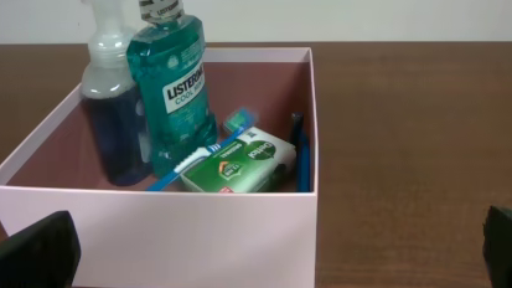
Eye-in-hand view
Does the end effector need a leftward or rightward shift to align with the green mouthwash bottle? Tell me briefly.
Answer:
Hmm, left.
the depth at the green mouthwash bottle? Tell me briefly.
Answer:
30.2 cm from the camera.
